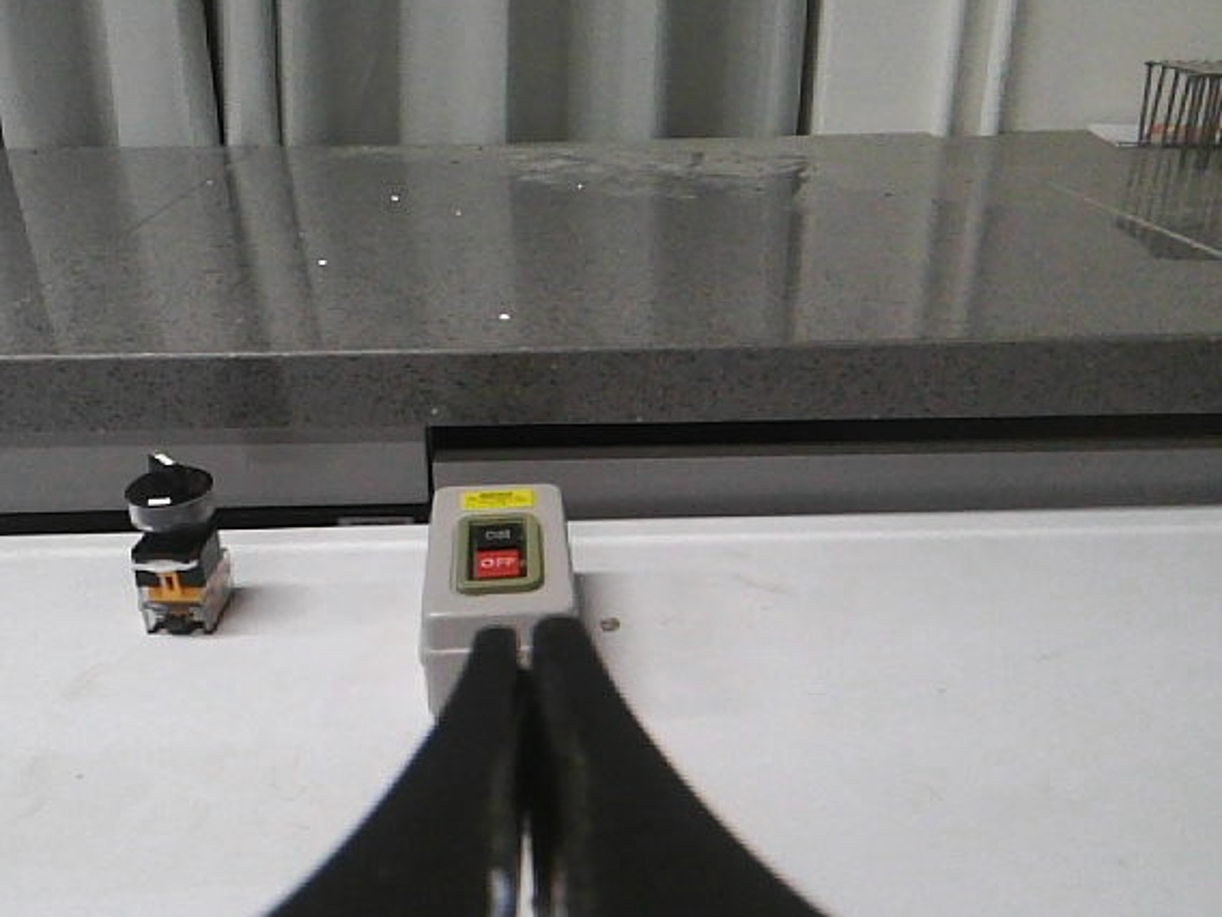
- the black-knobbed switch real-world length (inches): 3
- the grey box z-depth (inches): 15
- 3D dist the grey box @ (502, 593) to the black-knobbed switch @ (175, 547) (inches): 6
